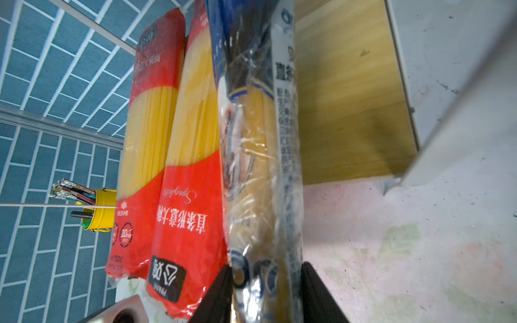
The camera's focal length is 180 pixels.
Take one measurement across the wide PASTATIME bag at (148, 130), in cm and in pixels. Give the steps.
True size ~ 27.3 cm
Edges: (128, 275), (165, 14)
Size in pixels = sqrt((165 - 128)**2 + (275 - 14)**2) = 264 px
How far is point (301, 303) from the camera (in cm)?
7.7
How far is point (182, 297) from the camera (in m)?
0.120
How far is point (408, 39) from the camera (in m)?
0.241
